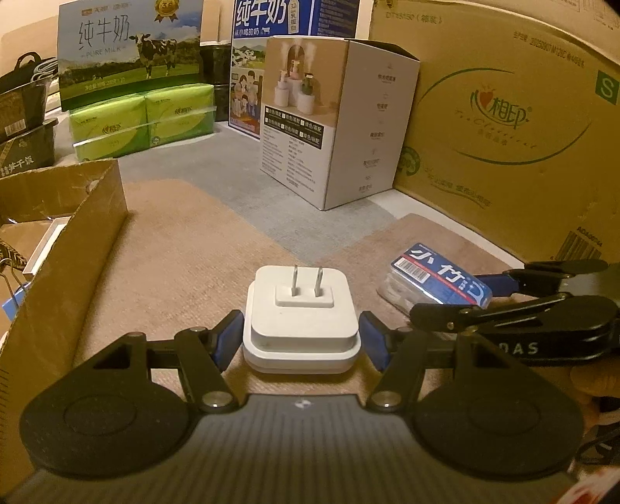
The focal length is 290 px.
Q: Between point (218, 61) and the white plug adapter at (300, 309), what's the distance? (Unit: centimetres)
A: Measured in 3D, the distance from point (218, 61) to the white plug adapter at (300, 309) is 55.7 cm.
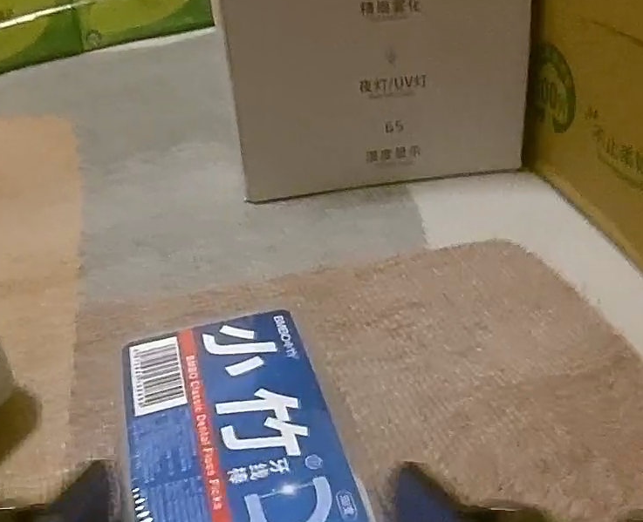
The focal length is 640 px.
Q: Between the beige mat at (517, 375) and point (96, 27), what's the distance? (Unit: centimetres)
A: Measured in 3D, the distance from the beige mat at (517, 375) to point (96, 27) is 46.2 cm.
